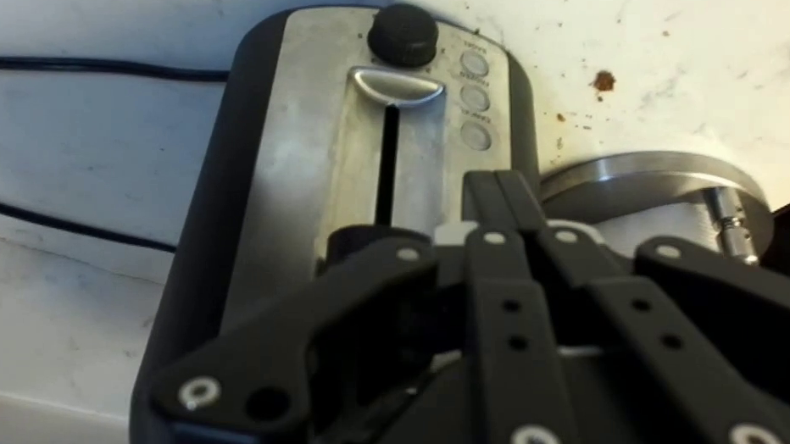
The breadth of the round black knob is about 3cm.
Relative to the camera, the round black knob sits at a depth of 24cm.
